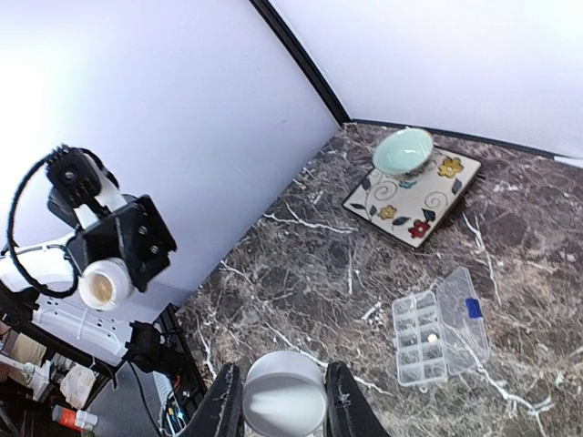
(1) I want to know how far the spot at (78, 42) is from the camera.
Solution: 49.5 centimetres
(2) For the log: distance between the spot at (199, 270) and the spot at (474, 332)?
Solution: 66.8 centimetres
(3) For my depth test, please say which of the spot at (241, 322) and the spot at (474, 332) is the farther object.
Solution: The spot at (241, 322)
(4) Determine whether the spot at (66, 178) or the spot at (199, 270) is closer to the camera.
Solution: The spot at (66, 178)
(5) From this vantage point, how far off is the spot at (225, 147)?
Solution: 74.7 centimetres
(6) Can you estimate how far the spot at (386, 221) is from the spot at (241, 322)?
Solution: 34.1 centimetres
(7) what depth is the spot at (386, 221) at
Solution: 52.5 centimetres
